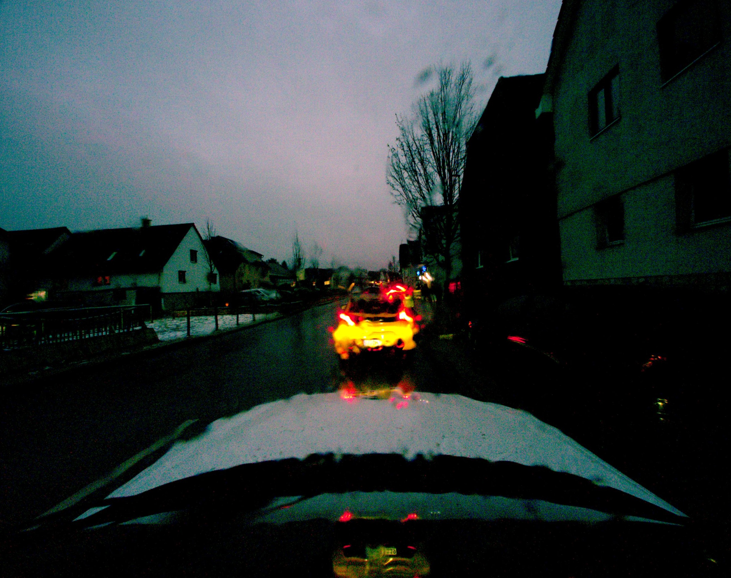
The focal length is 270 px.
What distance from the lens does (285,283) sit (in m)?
74.9

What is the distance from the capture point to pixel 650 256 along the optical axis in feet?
18.5

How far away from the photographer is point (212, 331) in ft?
34.0

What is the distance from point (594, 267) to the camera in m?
7.23

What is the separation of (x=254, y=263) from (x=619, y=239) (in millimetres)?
51459

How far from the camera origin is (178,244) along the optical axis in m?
28.7

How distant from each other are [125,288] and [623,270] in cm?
3663

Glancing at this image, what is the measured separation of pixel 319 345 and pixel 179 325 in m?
9.49

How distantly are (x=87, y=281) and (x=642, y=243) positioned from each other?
40449mm

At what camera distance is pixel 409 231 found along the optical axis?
31.7 feet

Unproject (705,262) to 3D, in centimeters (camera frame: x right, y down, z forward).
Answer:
(573, -43, 468)

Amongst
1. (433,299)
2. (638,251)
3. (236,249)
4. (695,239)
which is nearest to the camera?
(695,239)

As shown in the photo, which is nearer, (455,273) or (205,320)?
(205,320)

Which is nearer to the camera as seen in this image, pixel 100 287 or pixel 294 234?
pixel 294 234

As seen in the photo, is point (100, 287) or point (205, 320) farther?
point (100, 287)

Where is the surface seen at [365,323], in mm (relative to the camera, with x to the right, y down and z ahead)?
(-101, 750, 5774)

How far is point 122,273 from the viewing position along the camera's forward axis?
88.8 ft

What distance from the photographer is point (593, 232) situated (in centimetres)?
724

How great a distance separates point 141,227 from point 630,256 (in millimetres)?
40704

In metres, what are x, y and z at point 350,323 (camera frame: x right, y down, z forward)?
(-0.43, 0.76, 5.82)

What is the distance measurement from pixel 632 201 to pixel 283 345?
9.06m

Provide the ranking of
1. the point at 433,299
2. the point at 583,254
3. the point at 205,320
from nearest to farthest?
the point at 583,254, the point at 205,320, the point at 433,299

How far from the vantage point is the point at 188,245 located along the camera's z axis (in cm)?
3015
